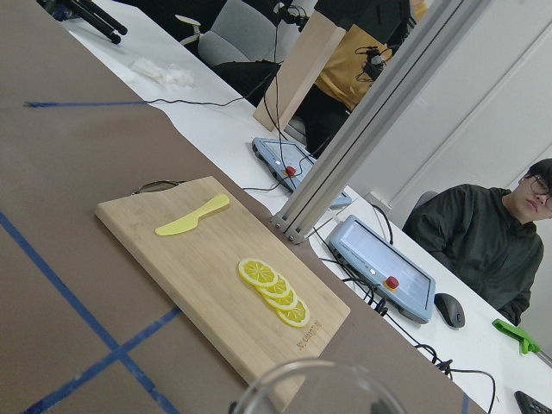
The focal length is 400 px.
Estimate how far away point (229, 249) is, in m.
0.581
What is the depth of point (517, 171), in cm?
223.5
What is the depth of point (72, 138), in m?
0.606
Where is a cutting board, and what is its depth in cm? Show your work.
Position in the image: (192, 263)
Edges: (158, 192), (308, 356)
Size in the image = sqrt((308 - 158)^2 + (356 - 192)^2) = 222 px
True size: about 31.3 cm
Distance from the camera = focal length * true size / size in the image = 400 * 31.3 / 222 = 56.4 cm
